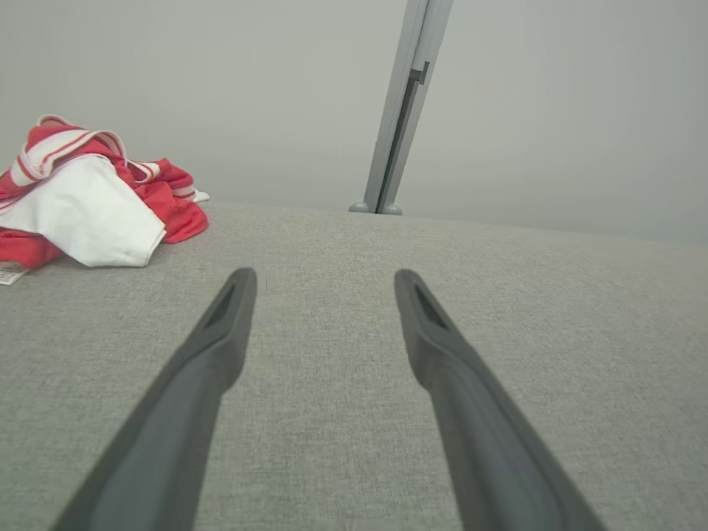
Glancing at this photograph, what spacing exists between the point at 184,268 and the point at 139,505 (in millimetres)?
241

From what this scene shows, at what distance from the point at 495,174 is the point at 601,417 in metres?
0.568

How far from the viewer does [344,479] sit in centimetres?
16.9

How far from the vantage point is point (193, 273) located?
0.265m

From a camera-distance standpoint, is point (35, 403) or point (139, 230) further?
point (139, 230)

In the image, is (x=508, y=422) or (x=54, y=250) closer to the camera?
(x=508, y=422)

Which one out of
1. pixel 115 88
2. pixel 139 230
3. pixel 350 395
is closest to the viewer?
pixel 350 395

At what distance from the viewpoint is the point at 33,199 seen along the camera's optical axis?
23.8 centimetres

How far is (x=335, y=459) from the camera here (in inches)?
6.90

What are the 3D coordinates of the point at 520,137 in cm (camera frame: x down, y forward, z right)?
(-23.5, 66.5, 30.5)

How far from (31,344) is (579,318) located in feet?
1.252

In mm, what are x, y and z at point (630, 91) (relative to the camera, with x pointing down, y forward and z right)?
(-308, 634, 491)

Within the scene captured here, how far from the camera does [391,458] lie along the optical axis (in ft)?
0.593

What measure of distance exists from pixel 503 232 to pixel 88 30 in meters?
0.646

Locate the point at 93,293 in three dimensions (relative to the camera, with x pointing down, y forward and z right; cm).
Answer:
(1.9, 23.3, -17.6)

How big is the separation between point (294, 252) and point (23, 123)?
59.0 centimetres

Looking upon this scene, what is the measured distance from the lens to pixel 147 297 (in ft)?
0.781

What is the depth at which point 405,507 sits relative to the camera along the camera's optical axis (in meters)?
0.165

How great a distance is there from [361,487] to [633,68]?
78.7cm

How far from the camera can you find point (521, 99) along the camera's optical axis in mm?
624

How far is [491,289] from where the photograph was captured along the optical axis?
0.311 m

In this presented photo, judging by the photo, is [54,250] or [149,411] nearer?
[149,411]

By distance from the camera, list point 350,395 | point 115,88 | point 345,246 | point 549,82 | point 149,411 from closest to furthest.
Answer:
point 149,411 → point 350,395 → point 345,246 → point 115,88 → point 549,82
